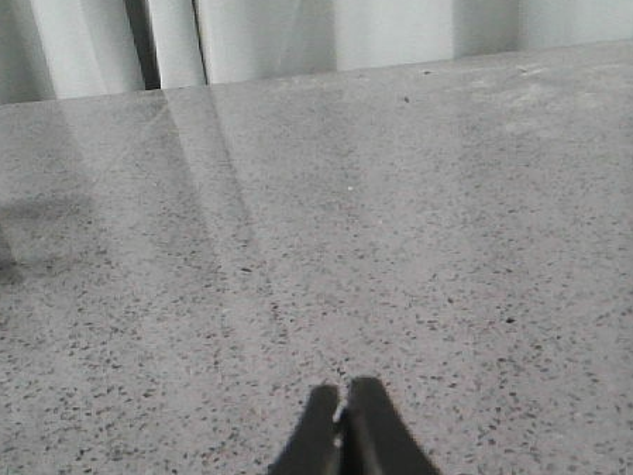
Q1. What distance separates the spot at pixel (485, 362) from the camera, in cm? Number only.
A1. 24.7

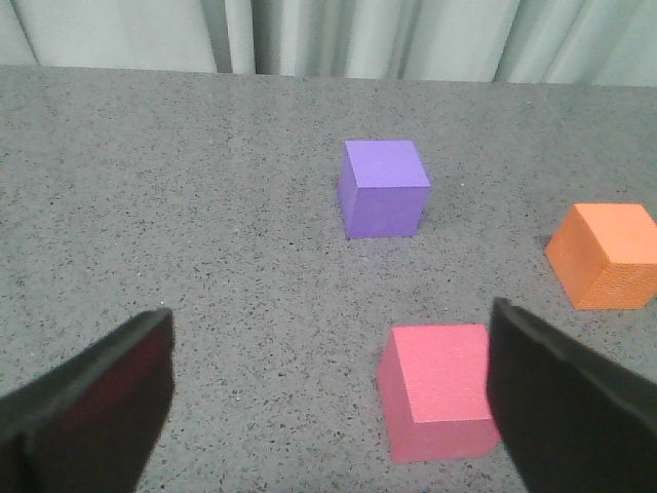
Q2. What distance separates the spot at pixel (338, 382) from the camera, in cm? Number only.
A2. 34.2

